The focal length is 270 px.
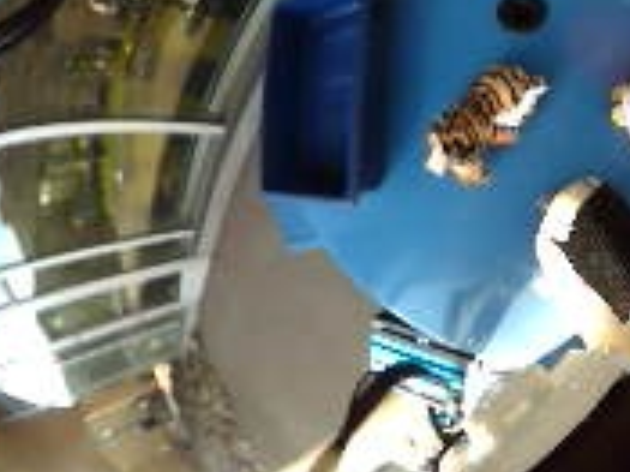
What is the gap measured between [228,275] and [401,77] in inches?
103.28

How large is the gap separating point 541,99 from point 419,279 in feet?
1.083

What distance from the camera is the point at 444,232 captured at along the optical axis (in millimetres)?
379

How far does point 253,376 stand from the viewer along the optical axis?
9.439ft

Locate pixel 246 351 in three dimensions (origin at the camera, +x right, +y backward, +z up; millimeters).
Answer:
(-764, -2828, -1176)

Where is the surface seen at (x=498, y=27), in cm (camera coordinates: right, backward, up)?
(22.5, -26.1, 29.9)

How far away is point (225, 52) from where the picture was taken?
62.98 inches

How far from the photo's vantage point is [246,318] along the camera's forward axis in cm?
264.7

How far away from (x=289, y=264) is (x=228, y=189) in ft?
2.905

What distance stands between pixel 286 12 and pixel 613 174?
63.2 centimetres

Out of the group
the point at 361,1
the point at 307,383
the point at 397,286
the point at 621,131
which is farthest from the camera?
the point at 307,383

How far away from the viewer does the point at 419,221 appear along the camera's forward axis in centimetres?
40.9

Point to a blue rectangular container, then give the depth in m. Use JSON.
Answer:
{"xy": [322, 77], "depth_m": 0.503}

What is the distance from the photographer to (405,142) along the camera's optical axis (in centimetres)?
40.3

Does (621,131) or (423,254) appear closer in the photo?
(621,131)

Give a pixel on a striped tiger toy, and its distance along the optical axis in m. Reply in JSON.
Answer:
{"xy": [487, 120], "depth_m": 0.250}

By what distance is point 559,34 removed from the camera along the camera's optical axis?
0.203 meters

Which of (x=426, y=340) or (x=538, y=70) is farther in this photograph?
(x=426, y=340)

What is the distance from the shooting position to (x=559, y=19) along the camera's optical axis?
19.7 cm
